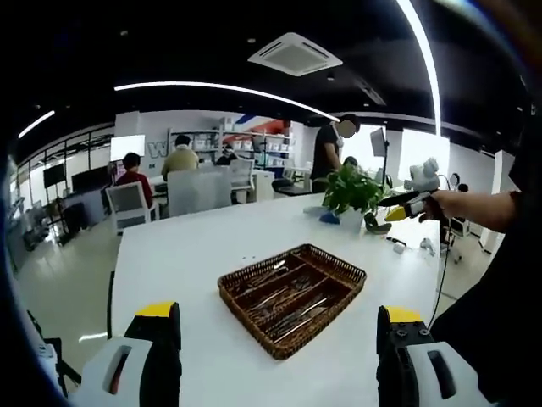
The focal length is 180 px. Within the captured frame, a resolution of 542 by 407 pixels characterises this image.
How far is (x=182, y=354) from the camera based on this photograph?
234 millimetres

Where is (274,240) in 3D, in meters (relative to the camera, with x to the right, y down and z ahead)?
(-0.026, 0.088, 0.748)

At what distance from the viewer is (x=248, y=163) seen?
288.7cm

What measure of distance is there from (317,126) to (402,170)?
3305mm

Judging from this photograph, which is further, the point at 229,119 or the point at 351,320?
the point at 229,119

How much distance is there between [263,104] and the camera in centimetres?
442.3

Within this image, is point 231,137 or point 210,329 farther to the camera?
point 231,137

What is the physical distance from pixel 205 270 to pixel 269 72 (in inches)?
146.31

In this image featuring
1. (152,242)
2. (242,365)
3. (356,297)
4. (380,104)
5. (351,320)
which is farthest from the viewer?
(380,104)

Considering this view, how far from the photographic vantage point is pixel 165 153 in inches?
141.36

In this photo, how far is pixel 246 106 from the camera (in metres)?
4.207

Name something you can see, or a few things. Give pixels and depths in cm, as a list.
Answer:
- brown wicker divided cutlery basket (292,287): 47.0 cm
- white table (186,254): 57.8 cm

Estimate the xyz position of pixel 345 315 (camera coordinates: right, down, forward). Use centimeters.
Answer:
(16.0, 24.1, 38.1)

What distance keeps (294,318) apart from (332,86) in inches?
166.83

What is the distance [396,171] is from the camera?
4.156 meters

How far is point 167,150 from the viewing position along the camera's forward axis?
141.54 inches

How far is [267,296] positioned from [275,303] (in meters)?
0.030

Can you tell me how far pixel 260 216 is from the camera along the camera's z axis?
1.001 metres
